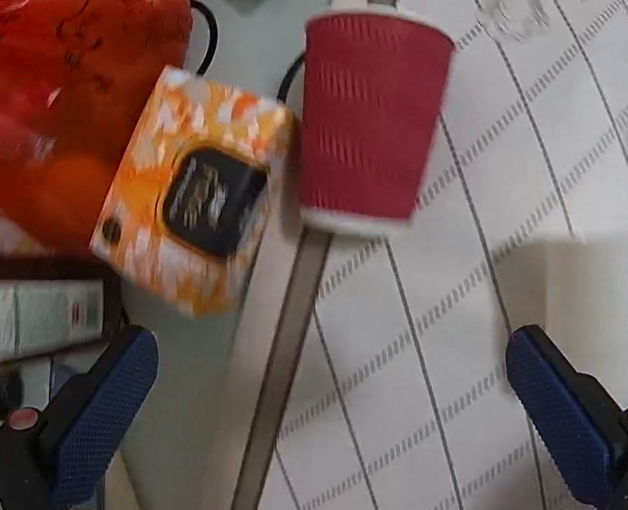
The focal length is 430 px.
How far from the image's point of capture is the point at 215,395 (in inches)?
11.89

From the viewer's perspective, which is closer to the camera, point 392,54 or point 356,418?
point 392,54

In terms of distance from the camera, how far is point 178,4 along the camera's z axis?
26.0cm

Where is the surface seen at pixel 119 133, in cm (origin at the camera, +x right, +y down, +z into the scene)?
(-13.5, -8.0, 26.6)

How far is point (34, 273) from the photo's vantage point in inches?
8.96

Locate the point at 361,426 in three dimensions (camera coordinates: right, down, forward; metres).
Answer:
(0.031, 0.117, 0.275)

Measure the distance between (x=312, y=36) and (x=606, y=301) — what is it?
248 mm

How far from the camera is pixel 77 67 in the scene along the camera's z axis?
0.23 m

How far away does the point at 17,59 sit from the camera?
0.637ft

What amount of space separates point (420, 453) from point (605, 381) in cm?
13.5

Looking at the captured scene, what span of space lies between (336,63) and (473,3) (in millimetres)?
131

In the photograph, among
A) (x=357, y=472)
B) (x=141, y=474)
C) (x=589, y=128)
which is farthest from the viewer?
(x=141, y=474)

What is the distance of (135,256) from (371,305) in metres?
0.15

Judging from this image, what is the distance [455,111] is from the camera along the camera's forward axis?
256 millimetres

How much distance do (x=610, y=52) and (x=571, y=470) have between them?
0.28 m

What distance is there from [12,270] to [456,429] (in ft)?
0.96

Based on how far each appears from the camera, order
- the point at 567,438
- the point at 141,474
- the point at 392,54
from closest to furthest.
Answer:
the point at 567,438
the point at 392,54
the point at 141,474

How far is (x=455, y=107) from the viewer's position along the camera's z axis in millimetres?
256

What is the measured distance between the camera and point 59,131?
238mm

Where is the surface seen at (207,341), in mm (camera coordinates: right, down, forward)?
(-77, 64, 303)

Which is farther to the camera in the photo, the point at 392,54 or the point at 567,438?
the point at 392,54

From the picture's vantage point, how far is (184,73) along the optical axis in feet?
0.81
